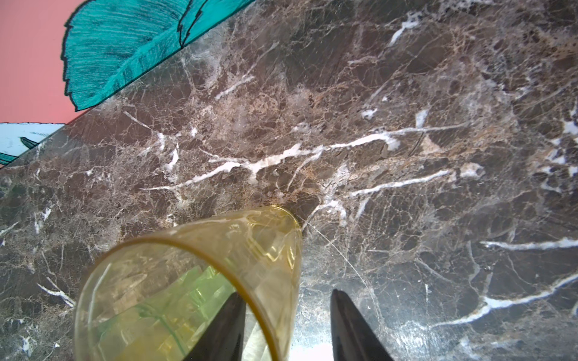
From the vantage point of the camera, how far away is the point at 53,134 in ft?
0.912

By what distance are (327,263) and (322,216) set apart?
42 mm

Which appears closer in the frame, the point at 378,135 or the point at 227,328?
the point at 227,328

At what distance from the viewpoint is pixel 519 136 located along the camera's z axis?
0.517 ft

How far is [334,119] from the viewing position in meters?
0.189

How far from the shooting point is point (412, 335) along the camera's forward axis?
0.181 m

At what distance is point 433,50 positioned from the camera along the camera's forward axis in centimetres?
16.9

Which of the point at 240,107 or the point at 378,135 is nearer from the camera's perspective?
the point at 378,135

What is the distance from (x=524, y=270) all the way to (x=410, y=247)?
0.082m

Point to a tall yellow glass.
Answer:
(193, 281)

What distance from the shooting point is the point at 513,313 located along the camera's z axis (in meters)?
0.163

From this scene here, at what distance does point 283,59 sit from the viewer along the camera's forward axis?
19.8 centimetres

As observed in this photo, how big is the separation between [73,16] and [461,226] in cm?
37.5

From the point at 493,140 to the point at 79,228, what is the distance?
461mm

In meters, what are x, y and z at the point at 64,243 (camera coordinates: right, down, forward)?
(-0.302, 0.072, 0.276)

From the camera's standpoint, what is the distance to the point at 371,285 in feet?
0.613

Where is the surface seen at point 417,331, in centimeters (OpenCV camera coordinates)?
(11.6, 12.0, 17.9)

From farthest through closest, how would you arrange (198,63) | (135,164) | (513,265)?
(135,164), (198,63), (513,265)
